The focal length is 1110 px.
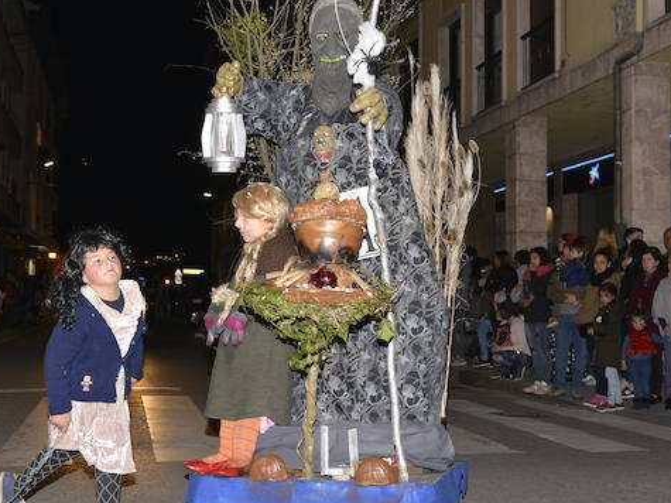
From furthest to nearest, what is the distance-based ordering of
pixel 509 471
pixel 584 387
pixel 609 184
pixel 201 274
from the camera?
1. pixel 201 274
2. pixel 609 184
3. pixel 584 387
4. pixel 509 471

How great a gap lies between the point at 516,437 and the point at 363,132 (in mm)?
4601

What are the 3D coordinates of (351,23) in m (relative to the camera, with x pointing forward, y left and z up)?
(5.86, -0.08, 1.20)

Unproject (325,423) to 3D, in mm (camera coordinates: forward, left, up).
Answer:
(5929, 53, -916)

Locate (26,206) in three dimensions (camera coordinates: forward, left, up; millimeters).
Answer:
(62041, 17291, 2484)

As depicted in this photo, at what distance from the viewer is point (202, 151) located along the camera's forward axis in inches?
230

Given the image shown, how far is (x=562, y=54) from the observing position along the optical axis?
19.7 metres

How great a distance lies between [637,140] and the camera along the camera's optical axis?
16.7 meters

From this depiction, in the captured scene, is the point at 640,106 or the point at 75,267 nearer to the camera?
the point at 75,267

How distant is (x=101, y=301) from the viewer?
216 inches

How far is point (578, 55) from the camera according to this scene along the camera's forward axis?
62.6ft

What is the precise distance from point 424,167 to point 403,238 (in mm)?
1147

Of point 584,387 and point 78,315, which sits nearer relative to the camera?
point 78,315

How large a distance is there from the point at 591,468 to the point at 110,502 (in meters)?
3.78

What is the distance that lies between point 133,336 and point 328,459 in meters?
1.23

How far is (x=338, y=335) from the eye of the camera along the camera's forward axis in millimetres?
5337

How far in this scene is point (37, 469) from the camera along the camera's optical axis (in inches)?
217

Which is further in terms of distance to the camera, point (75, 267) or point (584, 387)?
point (584, 387)

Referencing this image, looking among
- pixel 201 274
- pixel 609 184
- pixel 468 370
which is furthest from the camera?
pixel 201 274

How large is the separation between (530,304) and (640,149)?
366 centimetres

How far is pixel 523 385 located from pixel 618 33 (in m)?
5.82

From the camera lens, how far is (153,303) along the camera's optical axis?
152ft

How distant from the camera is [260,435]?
6.01 meters
